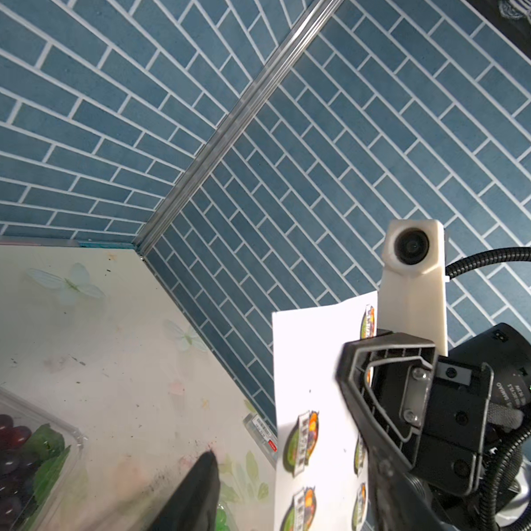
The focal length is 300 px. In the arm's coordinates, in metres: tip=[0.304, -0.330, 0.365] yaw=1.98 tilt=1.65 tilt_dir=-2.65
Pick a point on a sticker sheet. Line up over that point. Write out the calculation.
Sticker sheet: at (321, 469)
Spot straight below the gripper: (292, 453)
Gap right in the picture ≈ 0.023 m
Gap up in the picture ≈ 0.012 m, after correcting for the viewing angle (in raw pixels, the point is below the landing spot)
Picture right, in the arm's axes = (cos(yaw), sin(yaw)) = (cos(1.98), sin(1.98)) = (-0.398, 0.917)
Picture up, in the arm's axes = (-sin(yaw), cos(yaw)) = (-0.917, -0.398)
Move = gap right × picture right + gap up × picture up = 0.023 × (-0.398, 0.917) + 0.012 × (-0.917, -0.398) = (-0.020, 0.016) m
New position = tip + move = (0.304, -0.330) + (-0.020, 0.016) = (0.284, -0.314) m
Length of the move = √((-0.020)² + 0.016²) = 0.026 m
Lined up before the move (within 0.02 m)? 0.026 ≥ 0.02, so no
